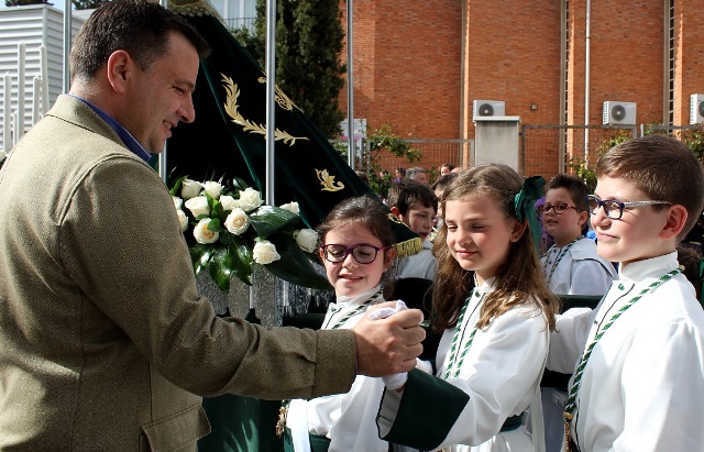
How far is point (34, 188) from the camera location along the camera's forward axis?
161 centimetres

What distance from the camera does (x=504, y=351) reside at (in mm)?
2164

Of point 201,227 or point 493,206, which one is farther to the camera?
point 201,227

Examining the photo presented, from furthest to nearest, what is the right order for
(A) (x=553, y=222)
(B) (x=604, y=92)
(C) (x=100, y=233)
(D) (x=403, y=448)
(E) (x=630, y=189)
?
(B) (x=604, y=92) → (A) (x=553, y=222) → (D) (x=403, y=448) → (E) (x=630, y=189) → (C) (x=100, y=233)

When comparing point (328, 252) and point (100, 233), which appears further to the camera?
point (328, 252)

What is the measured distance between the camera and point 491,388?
2.07 meters

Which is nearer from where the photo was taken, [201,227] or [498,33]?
[201,227]

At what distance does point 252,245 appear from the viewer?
9.99ft

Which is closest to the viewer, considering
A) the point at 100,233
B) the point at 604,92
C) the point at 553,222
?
the point at 100,233

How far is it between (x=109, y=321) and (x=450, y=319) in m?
1.28

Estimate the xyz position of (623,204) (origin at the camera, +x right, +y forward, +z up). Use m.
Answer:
(0.74, 2.10, 0.06)

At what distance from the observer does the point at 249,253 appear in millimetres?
3010

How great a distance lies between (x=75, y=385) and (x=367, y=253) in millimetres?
1340

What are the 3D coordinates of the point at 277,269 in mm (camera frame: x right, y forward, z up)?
(-289, 3000, -171)

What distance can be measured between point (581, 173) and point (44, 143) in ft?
41.8

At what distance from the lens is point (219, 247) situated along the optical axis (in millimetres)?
3068

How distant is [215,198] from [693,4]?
1714 centimetres

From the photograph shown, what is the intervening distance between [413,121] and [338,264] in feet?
51.7

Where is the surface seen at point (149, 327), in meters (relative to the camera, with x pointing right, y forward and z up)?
(-0.41, 1.57, -0.21)

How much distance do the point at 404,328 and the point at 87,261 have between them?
730 mm

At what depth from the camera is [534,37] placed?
1781cm

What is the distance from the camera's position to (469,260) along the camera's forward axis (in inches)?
94.8

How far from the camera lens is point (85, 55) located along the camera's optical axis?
1830 millimetres
